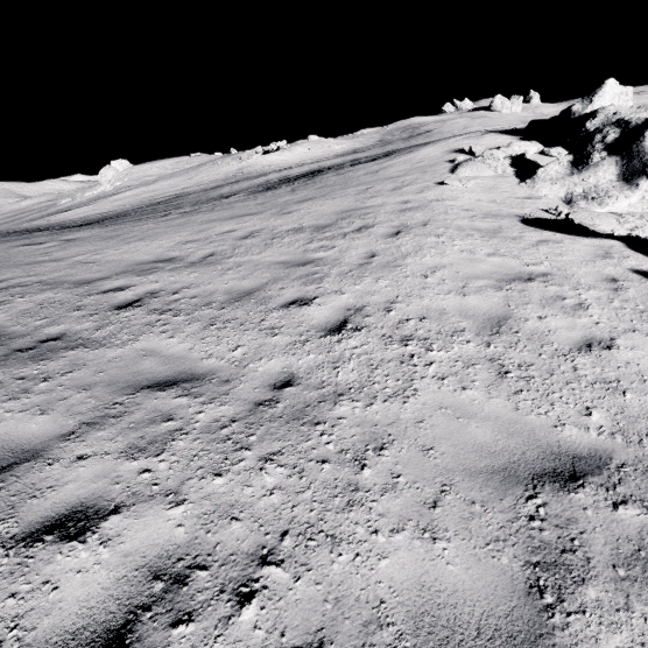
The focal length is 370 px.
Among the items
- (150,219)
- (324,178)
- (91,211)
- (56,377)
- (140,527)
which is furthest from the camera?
(91,211)

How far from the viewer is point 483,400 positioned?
398cm

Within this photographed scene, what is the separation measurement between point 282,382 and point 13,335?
16.3 feet

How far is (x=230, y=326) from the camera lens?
18.6ft

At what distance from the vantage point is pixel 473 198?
35.6 ft

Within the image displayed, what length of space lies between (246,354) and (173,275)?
13.3ft

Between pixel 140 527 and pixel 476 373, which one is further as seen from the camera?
pixel 476 373

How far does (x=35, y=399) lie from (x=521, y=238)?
9.12m

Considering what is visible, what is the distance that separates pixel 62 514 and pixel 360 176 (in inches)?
615

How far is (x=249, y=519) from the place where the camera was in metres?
2.79

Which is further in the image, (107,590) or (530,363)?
(530,363)

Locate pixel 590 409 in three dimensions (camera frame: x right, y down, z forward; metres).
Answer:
(2.67, 0.85, 3.79)

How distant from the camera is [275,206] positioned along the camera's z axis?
13.3 metres

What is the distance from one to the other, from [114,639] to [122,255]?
9.94 meters

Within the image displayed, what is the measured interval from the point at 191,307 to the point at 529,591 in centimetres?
585

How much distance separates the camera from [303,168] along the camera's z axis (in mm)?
31599

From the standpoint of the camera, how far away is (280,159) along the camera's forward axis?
43541 millimetres

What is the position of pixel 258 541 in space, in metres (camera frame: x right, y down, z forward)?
(-0.47, 1.53, 2.63)

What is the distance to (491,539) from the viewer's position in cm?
262

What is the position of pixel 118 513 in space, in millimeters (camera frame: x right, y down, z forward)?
(-1578, 1448, 2850)

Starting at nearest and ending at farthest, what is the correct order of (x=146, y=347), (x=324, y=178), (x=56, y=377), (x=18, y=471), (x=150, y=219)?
(x=18, y=471) < (x=56, y=377) < (x=146, y=347) < (x=150, y=219) < (x=324, y=178)

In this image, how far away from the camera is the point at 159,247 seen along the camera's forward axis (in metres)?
10.5

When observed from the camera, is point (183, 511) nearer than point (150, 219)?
Yes
